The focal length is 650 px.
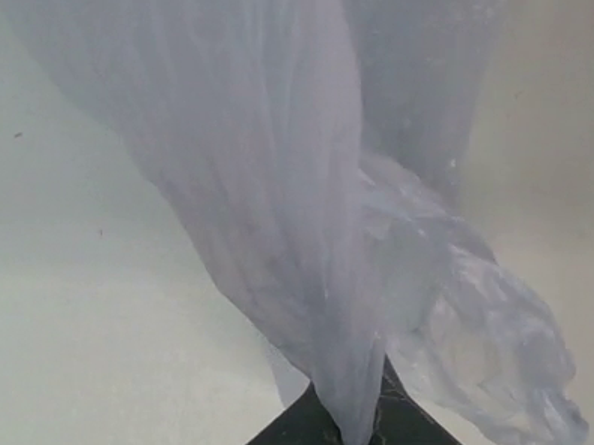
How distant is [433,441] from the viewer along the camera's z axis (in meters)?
0.08

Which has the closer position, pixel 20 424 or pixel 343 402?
pixel 343 402

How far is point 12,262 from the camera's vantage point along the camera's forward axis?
1.015 ft

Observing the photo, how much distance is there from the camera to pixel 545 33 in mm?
463

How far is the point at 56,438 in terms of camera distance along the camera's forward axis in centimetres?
32.0

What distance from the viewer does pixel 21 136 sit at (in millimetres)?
310

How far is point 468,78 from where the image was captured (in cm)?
43.1

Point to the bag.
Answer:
(327, 215)

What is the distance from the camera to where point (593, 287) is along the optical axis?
50.6 centimetres

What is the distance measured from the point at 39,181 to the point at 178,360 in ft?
0.37

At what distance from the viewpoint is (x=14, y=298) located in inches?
12.22

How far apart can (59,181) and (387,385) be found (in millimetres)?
247

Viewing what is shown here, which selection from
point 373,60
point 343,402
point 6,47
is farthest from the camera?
point 373,60

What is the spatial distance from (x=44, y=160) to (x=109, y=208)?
0.04 m

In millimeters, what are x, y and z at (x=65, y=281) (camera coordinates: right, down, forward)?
(-110, 29, 320)

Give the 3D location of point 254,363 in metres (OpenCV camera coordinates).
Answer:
(-0.023, 0.081, 0.368)

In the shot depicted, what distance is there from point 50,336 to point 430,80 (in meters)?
0.27

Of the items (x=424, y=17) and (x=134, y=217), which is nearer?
(x=134, y=217)
